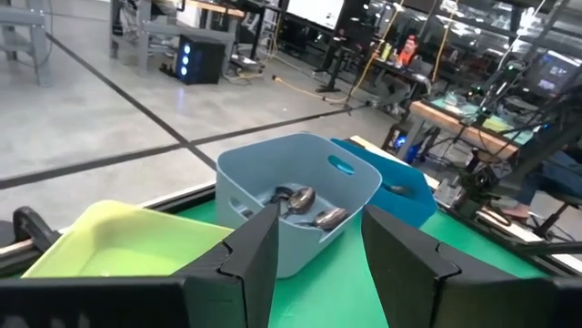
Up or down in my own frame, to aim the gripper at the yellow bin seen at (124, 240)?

Down.

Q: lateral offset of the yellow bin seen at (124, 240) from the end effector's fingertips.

22.6 centimeters to the left.

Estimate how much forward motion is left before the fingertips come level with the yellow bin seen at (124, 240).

Approximately 21.8 centimeters.

